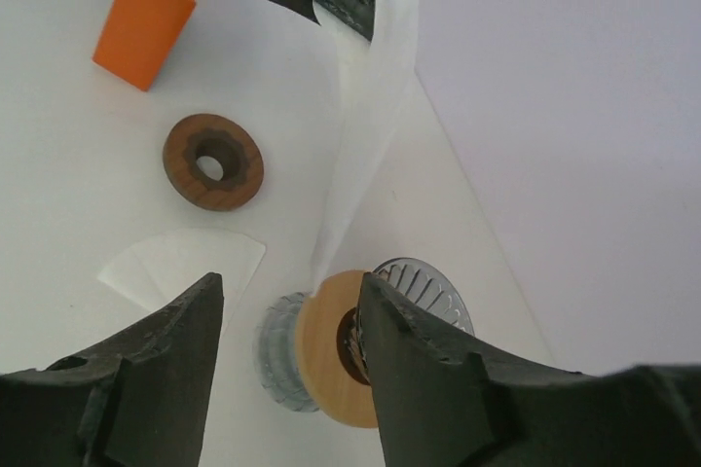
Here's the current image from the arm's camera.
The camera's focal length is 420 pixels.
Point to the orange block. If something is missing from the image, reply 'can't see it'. (143, 37)
